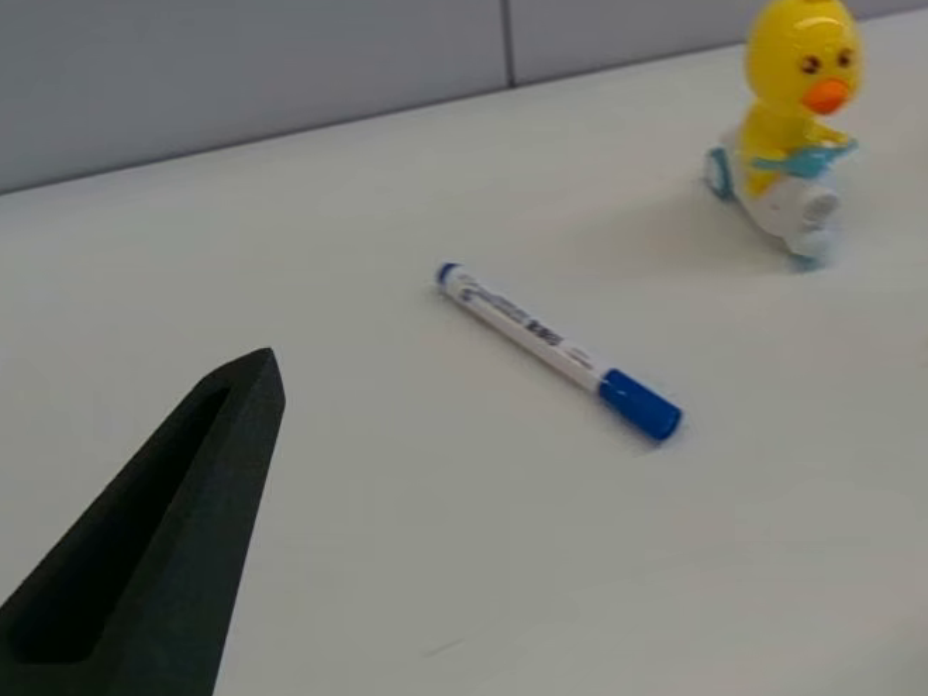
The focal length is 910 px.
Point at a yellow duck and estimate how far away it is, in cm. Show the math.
Pixel: (801, 58)
Opposite edges: (748, 84), (855, 92)
Size in the image = sqrt((855 - 748)^2 + (92 - 84)^2) = 107 px
Real size: about 4.8 cm
Depth = focal length * real size / size in the image = 910 * 4.8 / 107 = 40.8 cm
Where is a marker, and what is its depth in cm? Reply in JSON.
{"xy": [645, 410], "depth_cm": 40.2}
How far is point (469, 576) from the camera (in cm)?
37.3
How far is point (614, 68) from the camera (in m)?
0.576
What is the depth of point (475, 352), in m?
0.442
